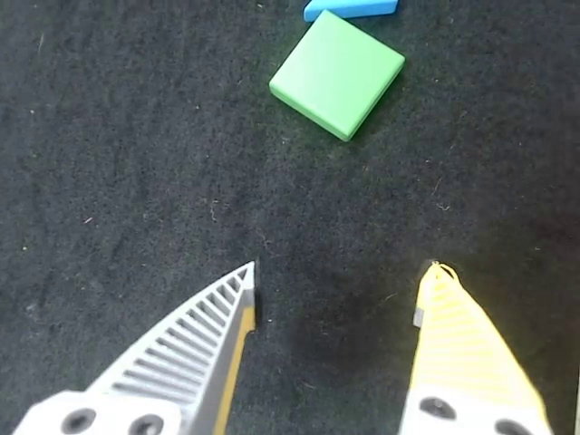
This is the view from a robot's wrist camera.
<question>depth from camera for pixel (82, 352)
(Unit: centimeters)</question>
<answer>15.3 cm</answer>
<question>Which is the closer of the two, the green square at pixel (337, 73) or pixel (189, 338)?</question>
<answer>pixel (189, 338)</answer>
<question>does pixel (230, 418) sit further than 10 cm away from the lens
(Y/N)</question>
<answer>Y</answer>
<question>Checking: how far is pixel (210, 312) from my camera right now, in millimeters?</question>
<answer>107 mm</answer>
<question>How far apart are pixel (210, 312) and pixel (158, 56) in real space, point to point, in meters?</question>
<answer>0.111 m</answer>
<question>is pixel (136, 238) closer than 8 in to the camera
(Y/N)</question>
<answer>Y</answer>
